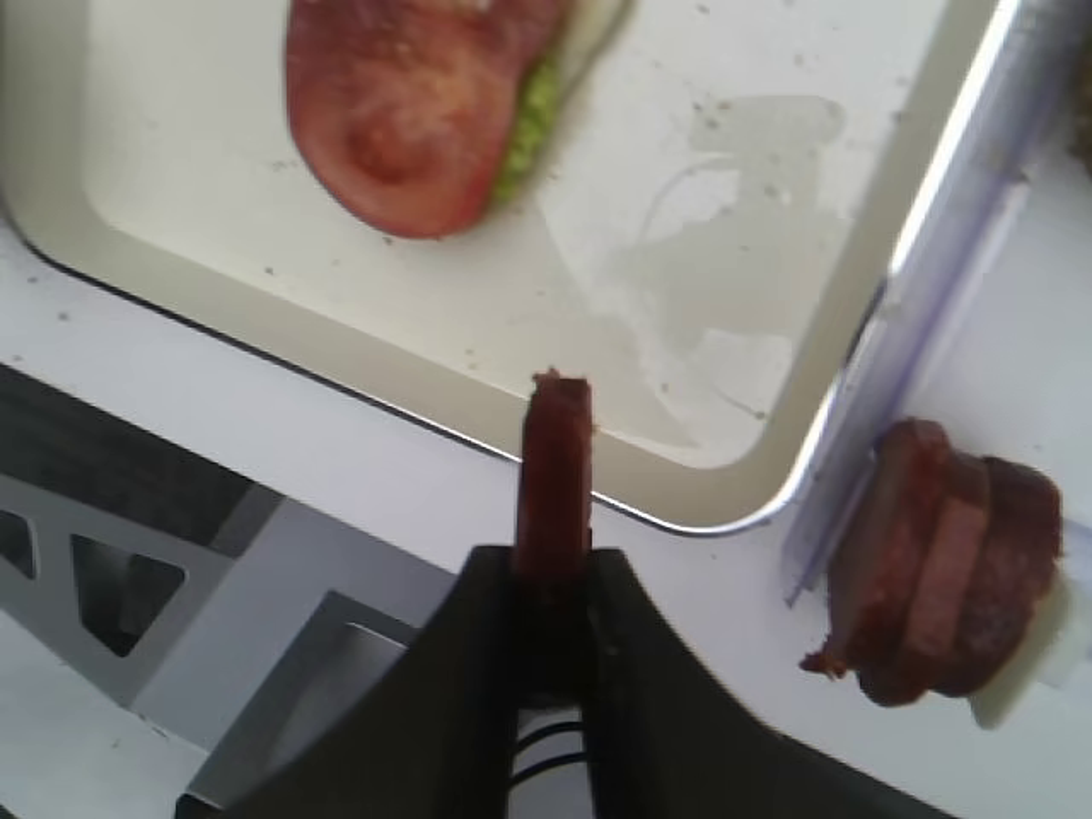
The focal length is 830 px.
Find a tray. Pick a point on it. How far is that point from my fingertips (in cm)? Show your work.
Where the fingertips would meet: at (549, 614), depth: about 11.9 cm
Tray: at (205, 275), depth: about 27.2 cm
Forward = object depth - fingertip depth = 27.2 - 11.9 = 15.3 cm
Right of the fingertips: about -11.2 cm
Down from the fingertips: about -6.8 cm
Total distance = sqrt(forward^2 + right^2 + down^2) = sqrt(15.3^2 + (-11.2)^2 + (-6.8)^2) = 20.1 cm
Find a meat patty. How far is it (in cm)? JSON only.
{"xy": [558, 478], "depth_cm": 11.0}
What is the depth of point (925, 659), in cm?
18.4
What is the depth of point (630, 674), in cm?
8.4
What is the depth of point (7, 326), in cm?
30.6
